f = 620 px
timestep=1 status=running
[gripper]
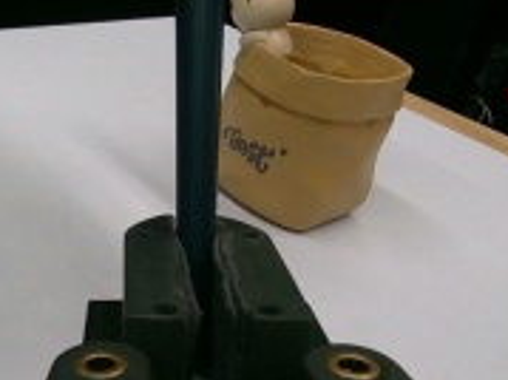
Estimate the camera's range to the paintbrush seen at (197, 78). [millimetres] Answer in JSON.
{"answer_mm": 81}
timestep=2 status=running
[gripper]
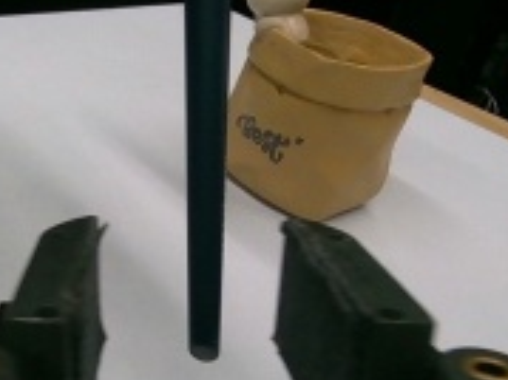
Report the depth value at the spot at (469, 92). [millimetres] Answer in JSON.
{"answer_mm": 1941}
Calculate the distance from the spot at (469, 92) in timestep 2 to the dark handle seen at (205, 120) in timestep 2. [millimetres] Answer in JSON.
{"answer_mm": 1977}
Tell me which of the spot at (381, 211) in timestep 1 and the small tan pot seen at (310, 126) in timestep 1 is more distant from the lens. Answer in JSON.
{"answer": "spot at (381, 211) in timestep 1"}
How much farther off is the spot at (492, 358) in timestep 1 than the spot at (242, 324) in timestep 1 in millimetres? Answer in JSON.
{"answer_mm": 178}
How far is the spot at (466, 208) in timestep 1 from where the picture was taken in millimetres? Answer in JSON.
{"answer_mm": 365}
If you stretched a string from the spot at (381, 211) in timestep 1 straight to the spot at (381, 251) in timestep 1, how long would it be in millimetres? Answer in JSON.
{"answer_mm": 40}
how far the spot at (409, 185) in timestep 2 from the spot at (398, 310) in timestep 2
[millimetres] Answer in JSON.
{"answer_mm": 285}
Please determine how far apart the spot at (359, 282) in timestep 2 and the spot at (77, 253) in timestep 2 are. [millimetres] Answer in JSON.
{"answer_mm": 39}
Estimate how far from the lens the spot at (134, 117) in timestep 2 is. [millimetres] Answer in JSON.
{"answer_mm": 354}
